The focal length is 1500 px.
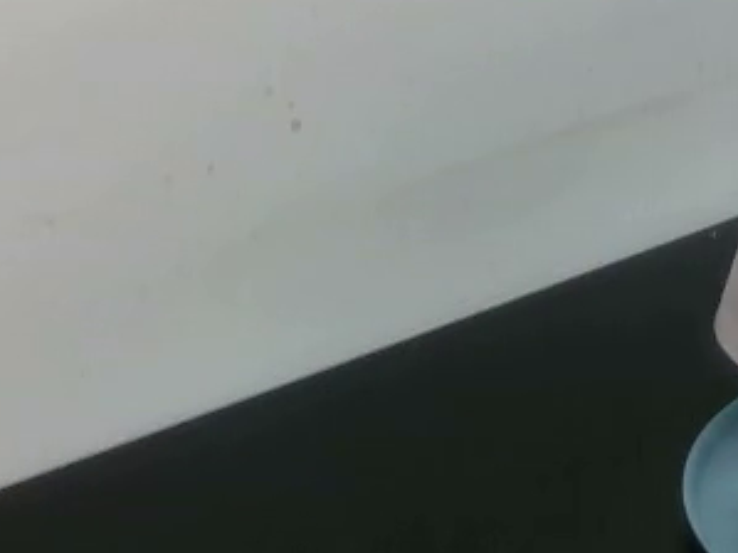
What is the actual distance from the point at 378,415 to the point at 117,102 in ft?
0.550

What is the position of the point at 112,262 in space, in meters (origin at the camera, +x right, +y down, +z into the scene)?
(-0.102, -0.005, 0.612)

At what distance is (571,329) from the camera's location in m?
0.689

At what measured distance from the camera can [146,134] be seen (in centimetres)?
59.7

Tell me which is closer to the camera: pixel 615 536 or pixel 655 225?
pixel 615 536

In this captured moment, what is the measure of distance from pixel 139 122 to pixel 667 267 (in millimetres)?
277

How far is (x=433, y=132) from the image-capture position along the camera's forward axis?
656 mm

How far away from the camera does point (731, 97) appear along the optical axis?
0.724 meters

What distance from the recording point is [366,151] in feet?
2.114

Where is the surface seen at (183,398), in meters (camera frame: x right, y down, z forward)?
(-0.080, 0.053, 0.652)

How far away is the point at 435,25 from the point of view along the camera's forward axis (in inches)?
25.02

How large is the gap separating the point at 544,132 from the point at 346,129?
9.9 centimetres

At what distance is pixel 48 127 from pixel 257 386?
152mm

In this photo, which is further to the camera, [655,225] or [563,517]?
[655,225]

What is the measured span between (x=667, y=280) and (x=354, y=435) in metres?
0.187

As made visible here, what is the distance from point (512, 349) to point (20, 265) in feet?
0.716

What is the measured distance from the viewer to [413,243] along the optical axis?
67.4 cm

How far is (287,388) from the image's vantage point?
669mm

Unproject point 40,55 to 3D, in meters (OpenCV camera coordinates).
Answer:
(-0.118, -0.079, 0.567)

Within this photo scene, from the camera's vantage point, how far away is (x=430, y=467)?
1.976 ft
